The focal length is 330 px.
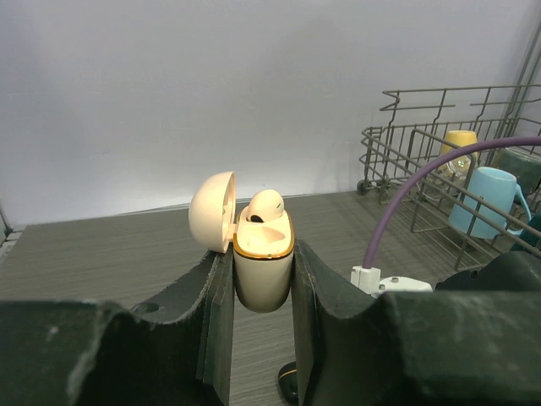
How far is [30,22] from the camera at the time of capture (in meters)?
0.522

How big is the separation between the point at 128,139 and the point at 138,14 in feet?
0.726

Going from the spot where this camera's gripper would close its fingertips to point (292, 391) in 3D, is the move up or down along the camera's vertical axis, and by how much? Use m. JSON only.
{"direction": "down", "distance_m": 0.169}

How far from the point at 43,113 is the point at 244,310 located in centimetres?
49.8

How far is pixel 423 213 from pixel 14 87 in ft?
2.632

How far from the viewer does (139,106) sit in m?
0.623

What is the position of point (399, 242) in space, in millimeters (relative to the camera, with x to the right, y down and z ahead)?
(236, 69, 611)

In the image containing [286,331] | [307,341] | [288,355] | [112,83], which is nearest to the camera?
[307,341]

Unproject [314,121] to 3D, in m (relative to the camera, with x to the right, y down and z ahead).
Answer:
(0.094, -0.184, 0.733)

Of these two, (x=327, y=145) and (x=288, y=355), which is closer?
(x=288, y=355)

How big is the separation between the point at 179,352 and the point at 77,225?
66.9 cm

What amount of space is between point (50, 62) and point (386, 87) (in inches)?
25.95

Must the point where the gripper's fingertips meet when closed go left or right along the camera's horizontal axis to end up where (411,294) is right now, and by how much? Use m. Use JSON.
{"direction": "right", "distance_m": 0.018}

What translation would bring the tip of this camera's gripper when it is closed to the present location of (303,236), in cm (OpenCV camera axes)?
(6.4, 4.0, 46.7)

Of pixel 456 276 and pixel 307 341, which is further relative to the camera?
pixel 456 276

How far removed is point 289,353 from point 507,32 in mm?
859

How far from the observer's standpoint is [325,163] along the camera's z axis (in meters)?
0.792

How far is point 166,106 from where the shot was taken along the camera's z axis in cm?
63.8

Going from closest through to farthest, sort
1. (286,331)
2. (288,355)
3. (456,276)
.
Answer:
(456,276) → (288,355) → (286,331)

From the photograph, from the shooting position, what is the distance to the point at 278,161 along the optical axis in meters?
0.757

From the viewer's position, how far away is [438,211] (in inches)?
27.47

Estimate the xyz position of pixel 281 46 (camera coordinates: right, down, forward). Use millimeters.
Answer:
(19, -306, 641)

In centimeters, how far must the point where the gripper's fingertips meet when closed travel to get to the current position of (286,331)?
30.7

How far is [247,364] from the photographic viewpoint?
37.8 cm

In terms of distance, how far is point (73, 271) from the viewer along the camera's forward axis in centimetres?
50.8

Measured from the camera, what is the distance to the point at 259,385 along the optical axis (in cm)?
35.6

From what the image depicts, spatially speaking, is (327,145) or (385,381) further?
(327,145)
